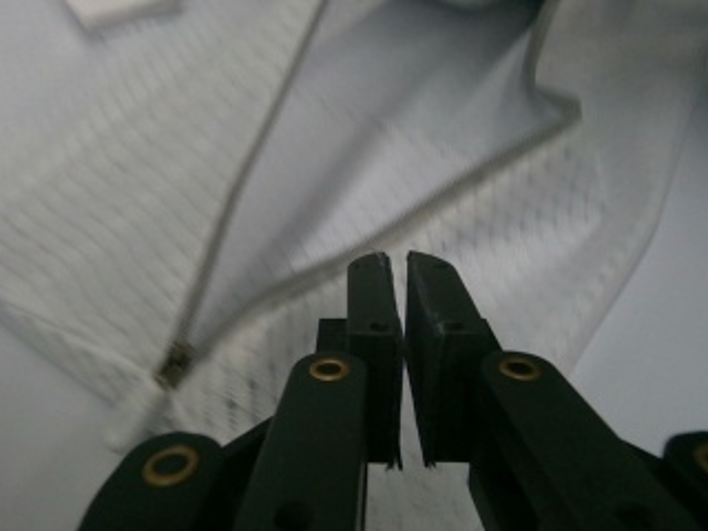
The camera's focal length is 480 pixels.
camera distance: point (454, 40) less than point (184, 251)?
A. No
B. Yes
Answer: A
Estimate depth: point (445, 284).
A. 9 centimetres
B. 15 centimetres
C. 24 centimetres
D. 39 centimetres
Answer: A
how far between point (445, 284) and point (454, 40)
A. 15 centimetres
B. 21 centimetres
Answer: A
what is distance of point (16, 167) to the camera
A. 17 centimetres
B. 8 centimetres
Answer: A
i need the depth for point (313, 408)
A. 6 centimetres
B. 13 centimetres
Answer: A
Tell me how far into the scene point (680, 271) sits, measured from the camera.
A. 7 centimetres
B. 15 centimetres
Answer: B
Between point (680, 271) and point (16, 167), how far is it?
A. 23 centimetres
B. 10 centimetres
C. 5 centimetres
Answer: A
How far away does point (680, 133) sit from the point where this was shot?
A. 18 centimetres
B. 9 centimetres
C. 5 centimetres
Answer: A
